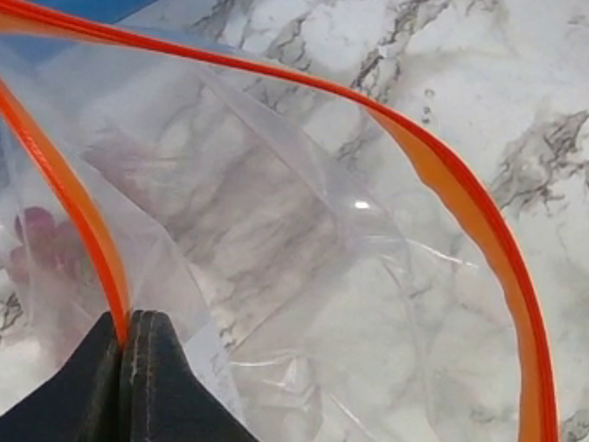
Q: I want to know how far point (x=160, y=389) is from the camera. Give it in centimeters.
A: Roughly 9.8 centimeters from the viewpoint.
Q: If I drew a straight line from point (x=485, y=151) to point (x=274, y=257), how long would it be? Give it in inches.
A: They're about 5.8 inches apart.
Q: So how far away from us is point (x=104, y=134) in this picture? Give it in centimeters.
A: About 39.4 centimeters from the camera.
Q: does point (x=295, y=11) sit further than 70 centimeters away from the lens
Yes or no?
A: no
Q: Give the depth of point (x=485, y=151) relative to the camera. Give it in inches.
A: Estimated at 18.0 inches.
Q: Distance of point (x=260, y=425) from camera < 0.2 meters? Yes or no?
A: no
